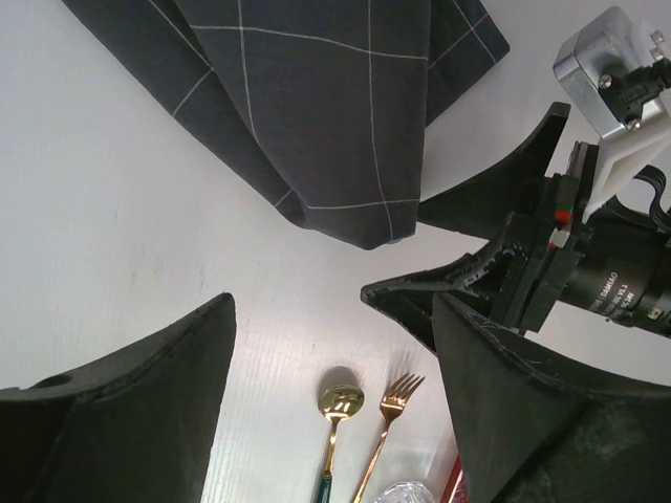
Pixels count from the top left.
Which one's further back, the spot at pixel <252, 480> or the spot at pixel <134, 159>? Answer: spot at pixel <252, 480>
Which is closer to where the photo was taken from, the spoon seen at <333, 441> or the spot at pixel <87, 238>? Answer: spot at pixel <87, 238>
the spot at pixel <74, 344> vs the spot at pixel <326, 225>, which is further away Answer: spot at pixel <74, 344>
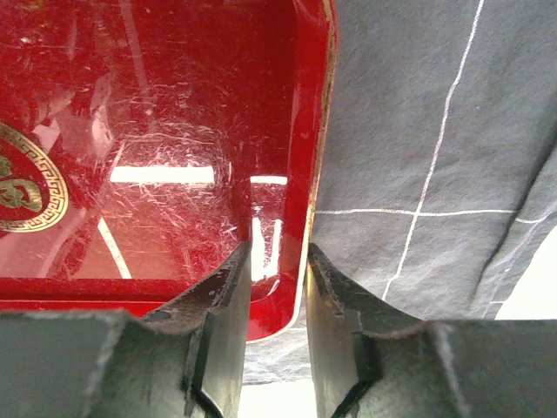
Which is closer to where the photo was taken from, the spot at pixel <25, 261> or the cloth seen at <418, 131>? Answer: cloth seen at <418, 131>
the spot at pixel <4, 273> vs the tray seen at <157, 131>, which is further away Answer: spot at pixel <4, 273>
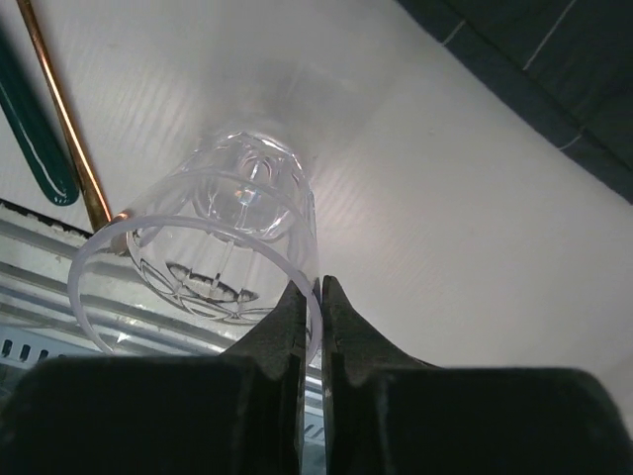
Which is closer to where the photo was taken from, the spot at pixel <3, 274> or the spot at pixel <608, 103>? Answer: spot at pixel <608, 103>
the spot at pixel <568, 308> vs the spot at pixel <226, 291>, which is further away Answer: spot at pixel <568, 308>
